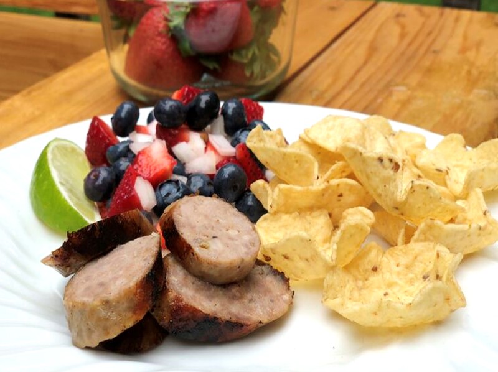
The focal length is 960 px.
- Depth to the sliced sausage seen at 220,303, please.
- 11.6 inches
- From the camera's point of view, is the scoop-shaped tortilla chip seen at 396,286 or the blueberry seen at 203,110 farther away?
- The blueberry
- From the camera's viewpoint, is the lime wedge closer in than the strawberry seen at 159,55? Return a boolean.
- True
